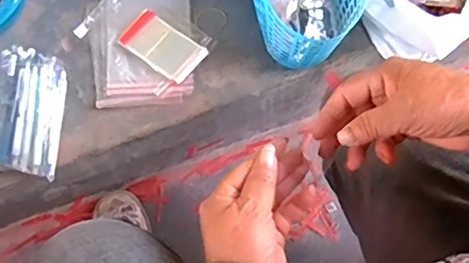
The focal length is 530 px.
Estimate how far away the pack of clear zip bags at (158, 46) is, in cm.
75.1
